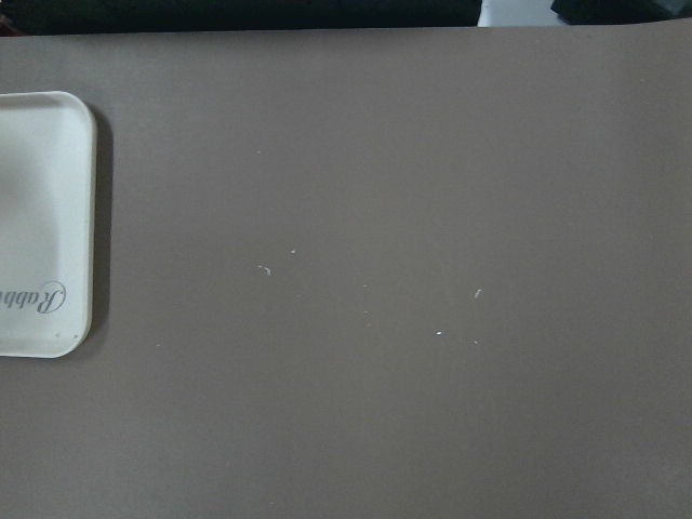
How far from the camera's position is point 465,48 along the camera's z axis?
367 mm

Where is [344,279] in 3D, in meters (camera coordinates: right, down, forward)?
(-0.002, 0.013, 0.387)

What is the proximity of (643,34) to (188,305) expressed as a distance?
0.392 meters

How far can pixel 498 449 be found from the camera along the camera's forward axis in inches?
14.52

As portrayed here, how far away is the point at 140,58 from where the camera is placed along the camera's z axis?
414 mm

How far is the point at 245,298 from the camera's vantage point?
0.402 metres

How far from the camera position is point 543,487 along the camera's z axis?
36.4 centimetres

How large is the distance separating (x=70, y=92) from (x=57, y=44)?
0.043 meters

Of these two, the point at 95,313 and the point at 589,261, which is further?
the point at 95,313

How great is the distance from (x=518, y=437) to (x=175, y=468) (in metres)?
0.275

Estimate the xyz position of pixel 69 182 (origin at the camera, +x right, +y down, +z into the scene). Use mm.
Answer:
(-235, -68, 427)

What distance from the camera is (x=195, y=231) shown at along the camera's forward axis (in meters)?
0.408

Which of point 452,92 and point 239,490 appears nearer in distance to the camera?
point 452,92

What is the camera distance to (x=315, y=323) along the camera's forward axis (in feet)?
1.285

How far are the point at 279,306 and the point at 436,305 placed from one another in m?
0.122

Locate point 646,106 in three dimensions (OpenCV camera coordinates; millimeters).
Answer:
(207, -108, 346)

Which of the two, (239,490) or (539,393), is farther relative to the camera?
(239,490)

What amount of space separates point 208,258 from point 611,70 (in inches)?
12.95

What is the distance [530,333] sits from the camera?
0.363 m

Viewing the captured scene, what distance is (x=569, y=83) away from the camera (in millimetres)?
355

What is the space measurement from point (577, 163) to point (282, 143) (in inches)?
8.57
